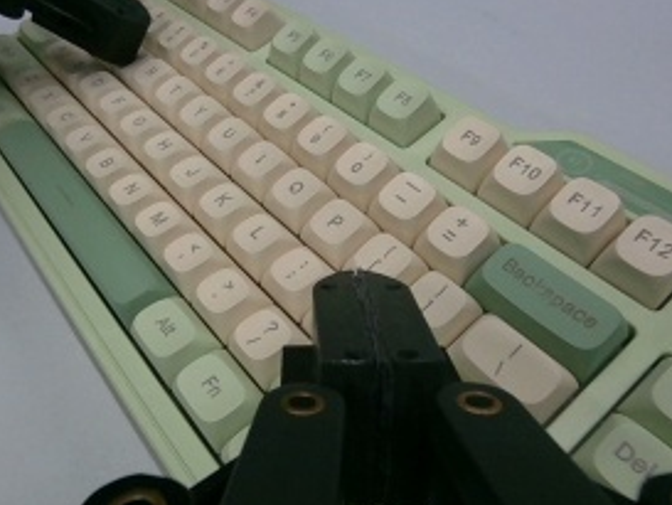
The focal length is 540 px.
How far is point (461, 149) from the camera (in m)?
0.157
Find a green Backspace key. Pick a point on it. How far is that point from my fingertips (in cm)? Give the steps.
Where the fingertips would meet: at (351, 311), depth ~ 11.2 cm
Green Backspace key: at (550, 309), depth ~ 12.6 cm
Forward = object depth - fingertip depth = 12.6 - 11.2 = 1.4 cm
Right of the fingertips ~ 4.8 cm
Down from the fingertips ~ 0.0 cm
Total distance = sqrt(forward**2 + right**2 + down**2) = sqrt(1.4**2 + 4.8**2 + 0.0**2) = 5.0 cm
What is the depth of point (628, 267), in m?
0.129
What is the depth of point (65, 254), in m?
0.173
